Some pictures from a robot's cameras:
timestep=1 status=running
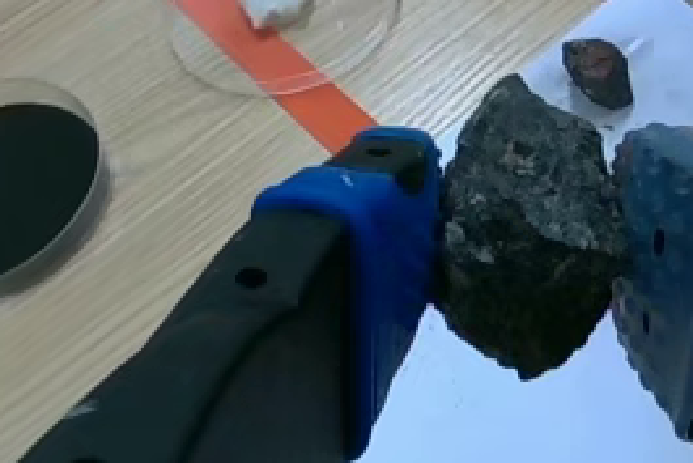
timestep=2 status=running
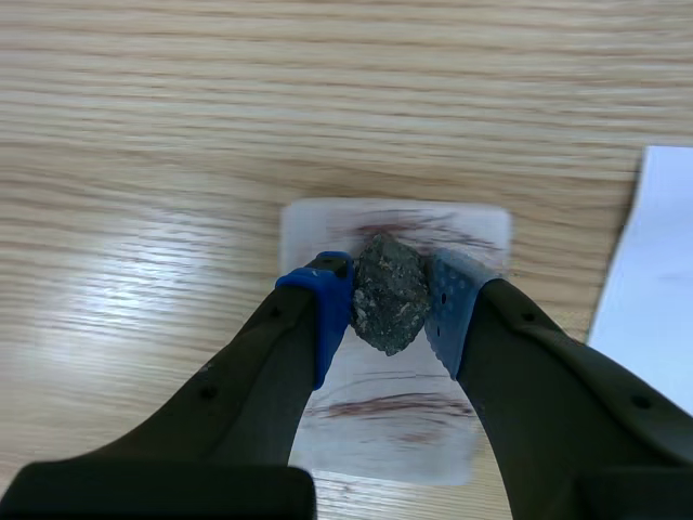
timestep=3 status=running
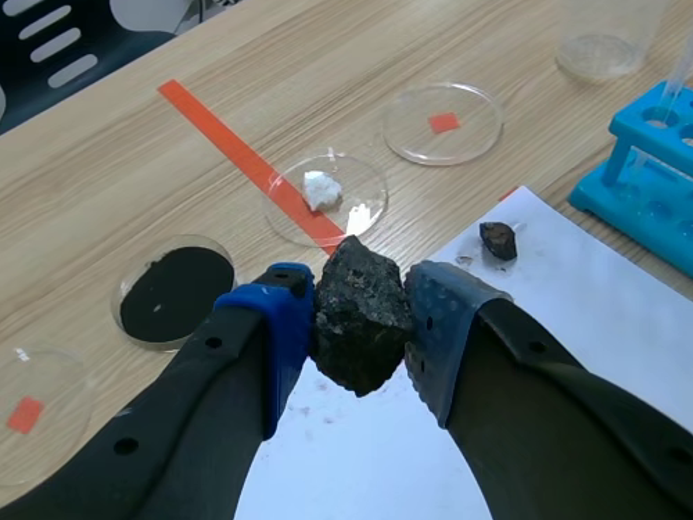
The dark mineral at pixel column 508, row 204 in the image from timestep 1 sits 115 millimeters from the camera.
